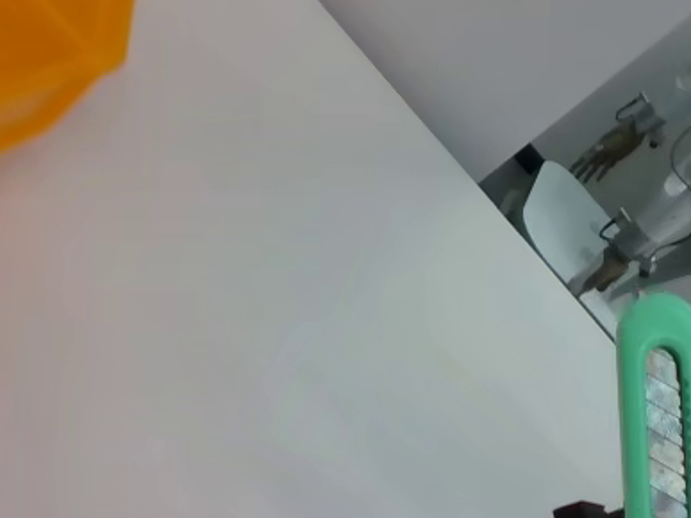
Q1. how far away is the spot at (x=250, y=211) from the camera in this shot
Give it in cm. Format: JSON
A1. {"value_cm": 49.6}

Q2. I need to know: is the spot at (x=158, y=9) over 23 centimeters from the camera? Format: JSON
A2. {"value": true}

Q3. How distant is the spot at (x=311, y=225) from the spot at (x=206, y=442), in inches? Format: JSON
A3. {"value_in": 6.2}

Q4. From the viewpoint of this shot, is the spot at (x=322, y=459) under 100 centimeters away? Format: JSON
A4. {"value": true}

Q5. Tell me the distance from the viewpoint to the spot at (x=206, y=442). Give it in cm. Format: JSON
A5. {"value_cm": 39.3}

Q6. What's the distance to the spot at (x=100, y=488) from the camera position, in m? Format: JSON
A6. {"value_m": 0.350}

